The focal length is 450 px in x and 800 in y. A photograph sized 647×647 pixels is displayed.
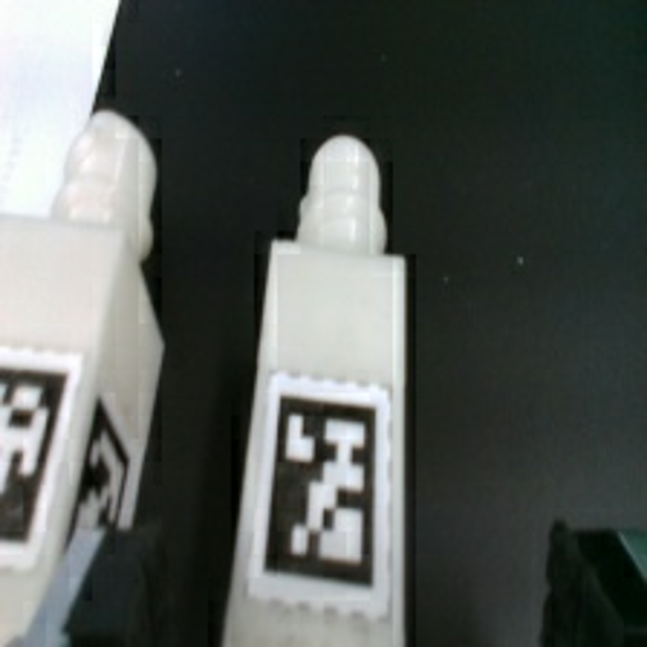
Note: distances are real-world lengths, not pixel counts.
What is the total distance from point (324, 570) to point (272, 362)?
0.026 metres

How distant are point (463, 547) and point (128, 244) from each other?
90 millimetres

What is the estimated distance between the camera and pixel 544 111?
162 millimetres

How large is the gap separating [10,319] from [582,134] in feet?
0.563

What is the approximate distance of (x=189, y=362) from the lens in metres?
0.128

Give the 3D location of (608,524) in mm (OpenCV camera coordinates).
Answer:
(71, 29, 116)

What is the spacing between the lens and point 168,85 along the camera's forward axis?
0.163m

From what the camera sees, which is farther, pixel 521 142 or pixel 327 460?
pixel 521 142

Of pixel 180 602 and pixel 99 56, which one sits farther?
pixel 99 56

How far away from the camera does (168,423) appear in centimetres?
12.2

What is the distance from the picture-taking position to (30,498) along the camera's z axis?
0.086 metres

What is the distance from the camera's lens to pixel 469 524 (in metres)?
0.115

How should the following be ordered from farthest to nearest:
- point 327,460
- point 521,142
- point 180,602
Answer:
point 521,142
point 180,602
point 327,460

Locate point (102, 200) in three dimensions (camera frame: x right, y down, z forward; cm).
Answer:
(-5.7, -1.7, 11.7)

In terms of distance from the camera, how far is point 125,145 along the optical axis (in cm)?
12.4

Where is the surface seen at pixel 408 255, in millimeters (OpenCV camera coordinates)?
(25, -11, 141)

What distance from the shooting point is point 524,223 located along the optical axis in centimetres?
14.6

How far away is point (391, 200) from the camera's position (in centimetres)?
14.8

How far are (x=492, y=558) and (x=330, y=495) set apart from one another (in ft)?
0.165

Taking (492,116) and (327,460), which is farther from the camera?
(492,116)

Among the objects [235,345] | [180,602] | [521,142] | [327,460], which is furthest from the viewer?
[521,142]

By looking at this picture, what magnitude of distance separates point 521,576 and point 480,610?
1.2 centimetres

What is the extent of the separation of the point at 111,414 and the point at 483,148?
0.404ft
